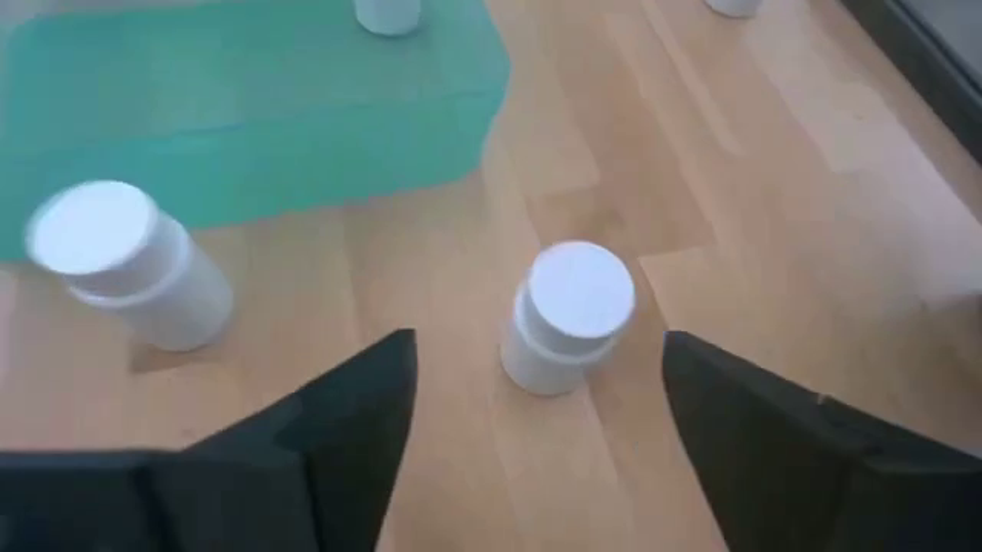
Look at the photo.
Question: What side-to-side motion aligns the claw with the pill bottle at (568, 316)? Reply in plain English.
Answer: In the left-right direction, the pill bottle at (568, 316) is displaced from the claw by 1.4 cm to the right.

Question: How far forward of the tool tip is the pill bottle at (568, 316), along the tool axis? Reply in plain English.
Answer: Moving straight along its axis, the tool tip reaches the level of the pill bottle at (568, 316) after 4.9 cm.

